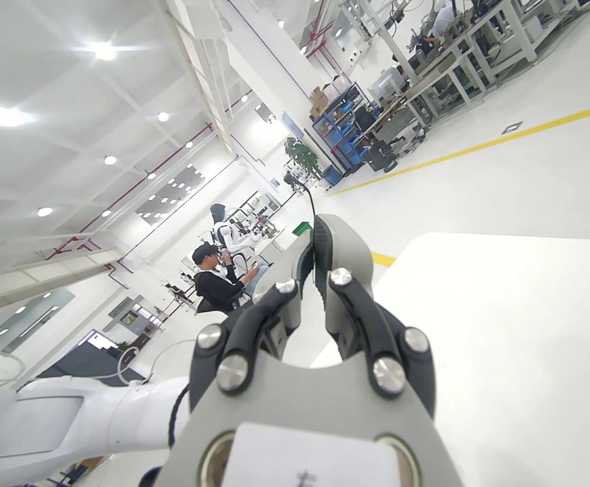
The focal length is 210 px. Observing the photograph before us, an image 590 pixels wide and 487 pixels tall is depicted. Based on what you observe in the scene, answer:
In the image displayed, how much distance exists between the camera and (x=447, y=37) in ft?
9.427

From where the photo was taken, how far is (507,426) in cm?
22.0

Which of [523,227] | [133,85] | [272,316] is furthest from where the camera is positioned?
[133,85]

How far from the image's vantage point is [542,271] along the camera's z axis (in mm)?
309

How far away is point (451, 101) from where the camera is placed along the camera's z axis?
3.329m

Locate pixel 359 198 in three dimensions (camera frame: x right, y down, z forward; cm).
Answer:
(76.4, -47.4, 338.3)

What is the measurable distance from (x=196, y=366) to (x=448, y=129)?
3.689 m

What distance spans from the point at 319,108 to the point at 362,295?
5.210 metres

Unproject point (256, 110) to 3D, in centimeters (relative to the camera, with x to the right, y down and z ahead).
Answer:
(-181.4, -378.4, 659.5)

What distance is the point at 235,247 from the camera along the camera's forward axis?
107.06 inches

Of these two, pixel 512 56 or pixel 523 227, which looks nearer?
pixel 523 227

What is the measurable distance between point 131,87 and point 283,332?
6.330 metres

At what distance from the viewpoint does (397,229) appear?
6.487 ft

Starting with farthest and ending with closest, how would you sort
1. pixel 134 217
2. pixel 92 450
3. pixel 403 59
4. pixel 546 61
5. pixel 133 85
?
1. pixel 134 217
2. pixel 133 85
3. pixel 403 59
4. pixel 546 61
5. pixel 92 450

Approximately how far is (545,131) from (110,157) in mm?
7421

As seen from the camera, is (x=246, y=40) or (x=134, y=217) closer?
(x=246, y=40)

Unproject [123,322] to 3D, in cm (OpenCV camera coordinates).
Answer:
(-523.4, 262.2, 569.1)

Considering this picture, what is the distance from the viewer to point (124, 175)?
5.653 m

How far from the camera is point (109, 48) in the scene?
138.00 inches

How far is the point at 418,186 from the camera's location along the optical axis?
229.7 cm

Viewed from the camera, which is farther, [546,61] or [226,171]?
[226,171]

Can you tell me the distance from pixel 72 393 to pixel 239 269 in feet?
8.351

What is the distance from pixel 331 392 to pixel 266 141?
24.577 ft
